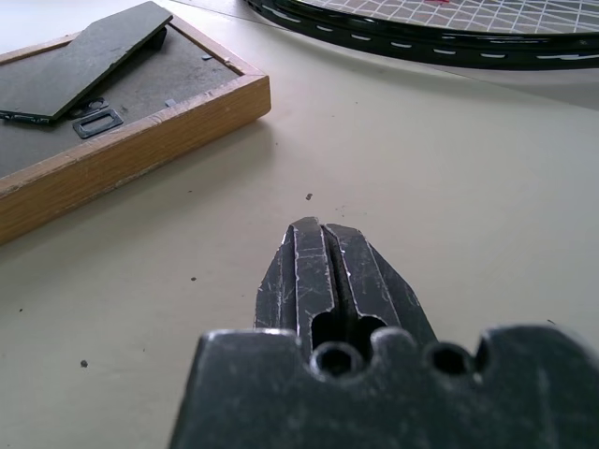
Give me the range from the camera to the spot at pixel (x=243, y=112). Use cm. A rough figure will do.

18 cm.

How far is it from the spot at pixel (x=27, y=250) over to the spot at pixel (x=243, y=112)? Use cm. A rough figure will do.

11 cm.

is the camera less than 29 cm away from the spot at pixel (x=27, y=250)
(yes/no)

Yes.

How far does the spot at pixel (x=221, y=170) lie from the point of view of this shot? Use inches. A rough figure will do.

6 in.

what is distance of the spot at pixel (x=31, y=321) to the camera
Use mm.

118 mm.

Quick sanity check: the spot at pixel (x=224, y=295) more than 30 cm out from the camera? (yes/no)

No.

